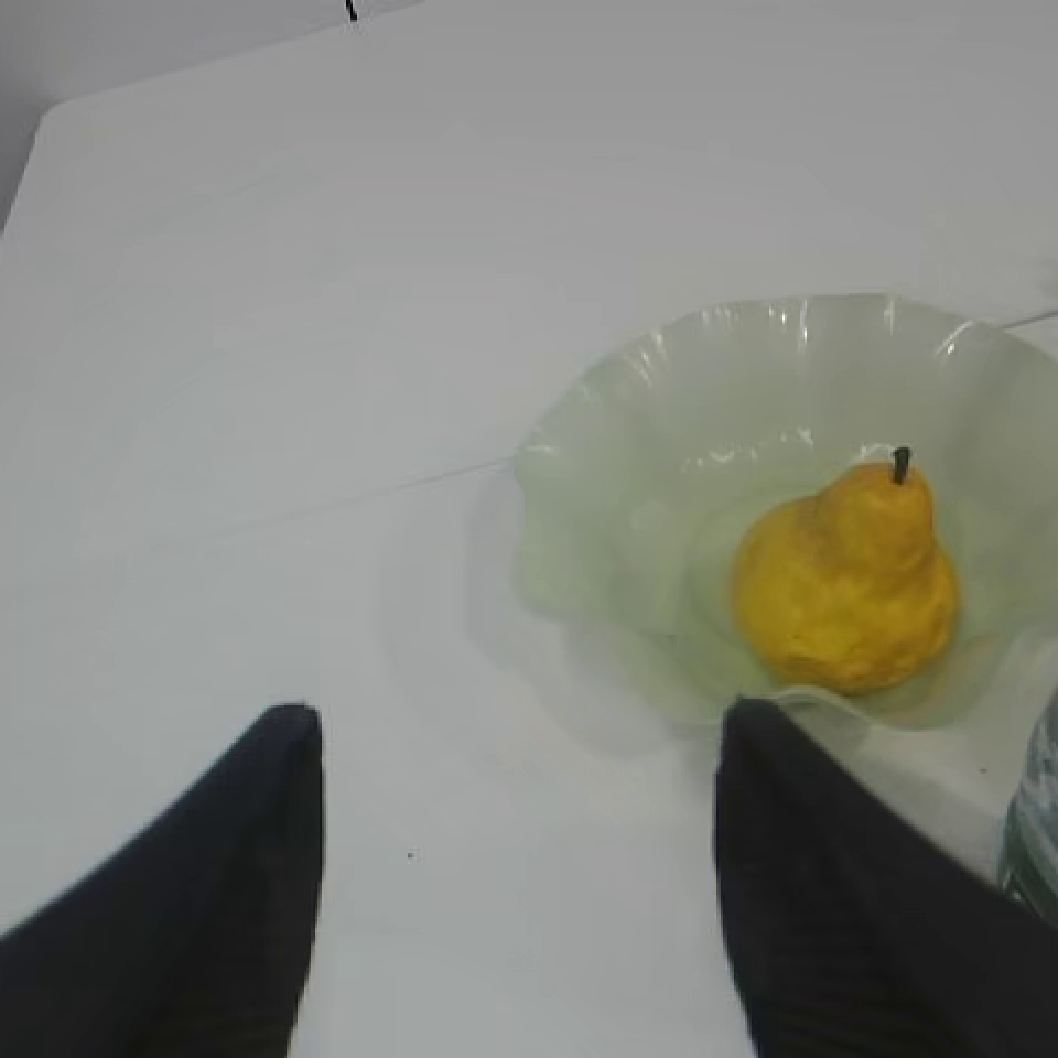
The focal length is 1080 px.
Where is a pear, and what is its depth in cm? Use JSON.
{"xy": [845, 578], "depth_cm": 34.7}
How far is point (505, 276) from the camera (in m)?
0.62
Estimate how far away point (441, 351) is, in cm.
58.5
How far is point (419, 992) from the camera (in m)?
0.34
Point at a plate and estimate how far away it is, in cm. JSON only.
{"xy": [607, 444], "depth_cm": 45.6}
